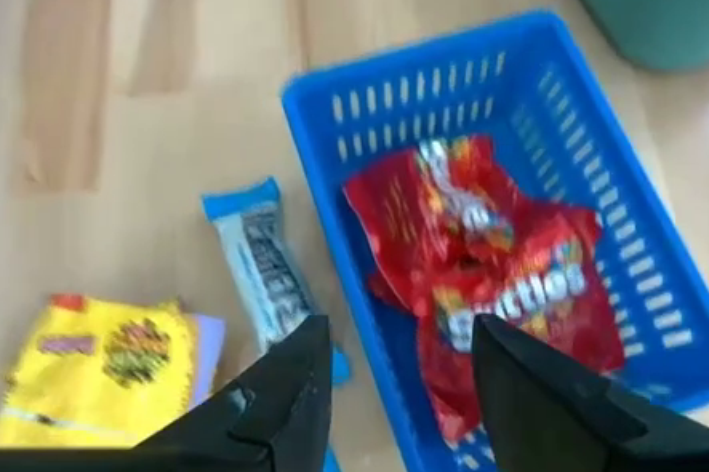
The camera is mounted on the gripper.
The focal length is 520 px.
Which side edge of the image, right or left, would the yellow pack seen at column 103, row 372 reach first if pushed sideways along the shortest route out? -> Left.
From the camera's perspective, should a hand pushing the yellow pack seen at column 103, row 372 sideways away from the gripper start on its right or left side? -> Right.
